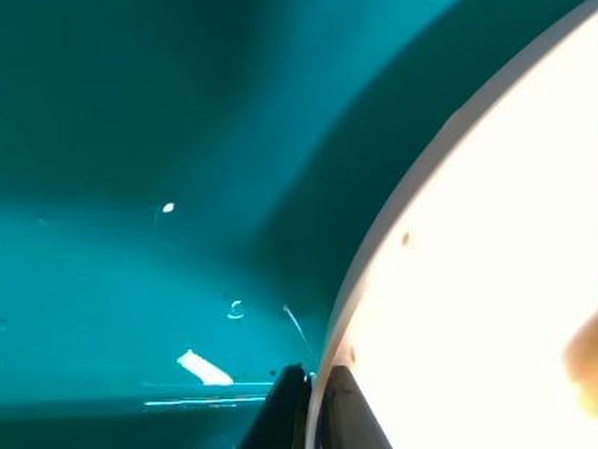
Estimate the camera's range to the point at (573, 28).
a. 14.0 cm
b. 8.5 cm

b.

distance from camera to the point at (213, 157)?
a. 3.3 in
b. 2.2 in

a.

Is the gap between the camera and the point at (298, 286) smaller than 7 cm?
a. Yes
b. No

b.

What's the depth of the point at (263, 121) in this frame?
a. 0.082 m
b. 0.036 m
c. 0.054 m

a.

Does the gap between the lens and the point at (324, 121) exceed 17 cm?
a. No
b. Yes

a.

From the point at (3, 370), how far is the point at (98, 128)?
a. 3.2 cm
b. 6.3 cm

b.

